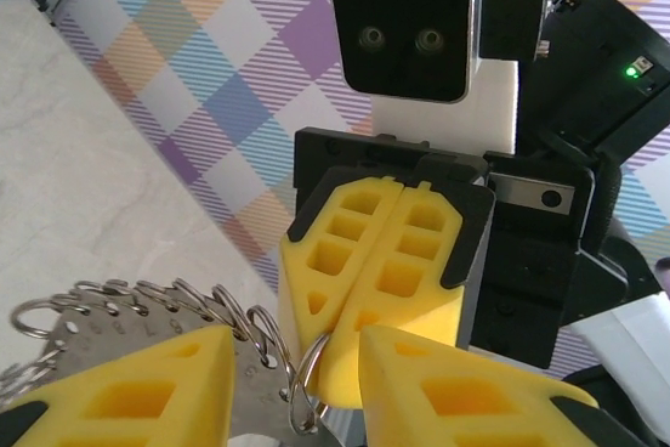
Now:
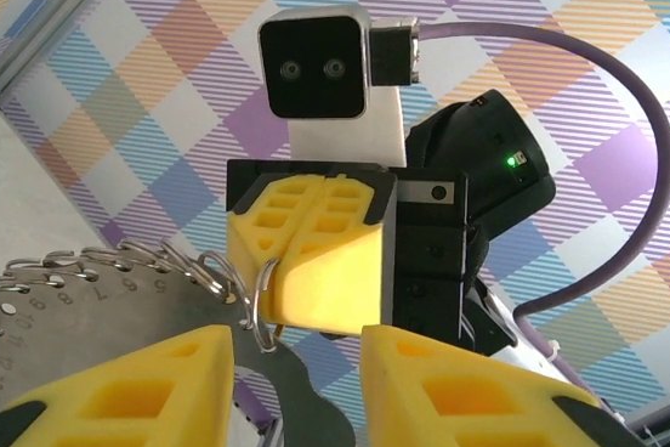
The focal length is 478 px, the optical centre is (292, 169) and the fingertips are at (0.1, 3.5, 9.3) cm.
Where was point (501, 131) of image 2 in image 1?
[610, 39]
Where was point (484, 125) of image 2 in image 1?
[583, 36]
